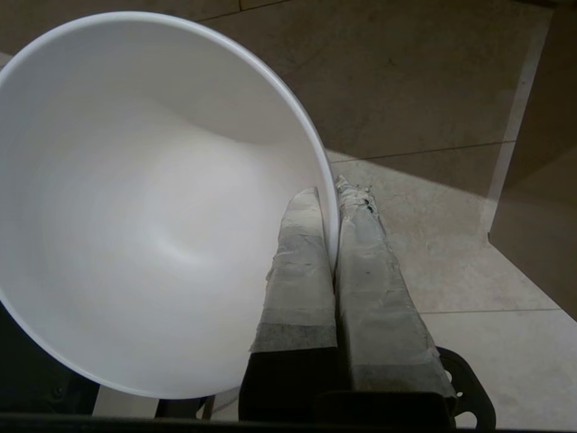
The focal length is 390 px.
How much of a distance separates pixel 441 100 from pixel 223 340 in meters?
0.736

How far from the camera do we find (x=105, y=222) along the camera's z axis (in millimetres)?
164

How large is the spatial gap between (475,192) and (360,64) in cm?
34.4

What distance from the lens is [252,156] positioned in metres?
0.161

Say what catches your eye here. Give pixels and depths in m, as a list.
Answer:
- dish [139, 228]: 0.171 m

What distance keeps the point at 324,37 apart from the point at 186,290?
746 mm

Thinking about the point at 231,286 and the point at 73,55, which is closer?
the point at 73,55

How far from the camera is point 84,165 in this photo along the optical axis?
0.507 feet

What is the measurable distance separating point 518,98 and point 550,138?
0.216m

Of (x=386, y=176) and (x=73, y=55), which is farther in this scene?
(x=386, y=176)

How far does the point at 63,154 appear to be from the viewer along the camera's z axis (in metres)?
0.147

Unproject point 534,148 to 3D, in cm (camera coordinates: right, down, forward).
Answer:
(38.8, -10.8, 60.0)

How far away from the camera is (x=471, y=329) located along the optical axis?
80.2 centimetres

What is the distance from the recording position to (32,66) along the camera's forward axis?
118 mm

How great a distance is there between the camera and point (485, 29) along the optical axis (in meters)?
0.715

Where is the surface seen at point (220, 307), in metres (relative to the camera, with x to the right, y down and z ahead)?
(-0.029, 0.038, 0.163)

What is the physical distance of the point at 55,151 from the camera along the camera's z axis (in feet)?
0.476

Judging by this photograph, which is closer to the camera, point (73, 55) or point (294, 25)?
point (73, 55)
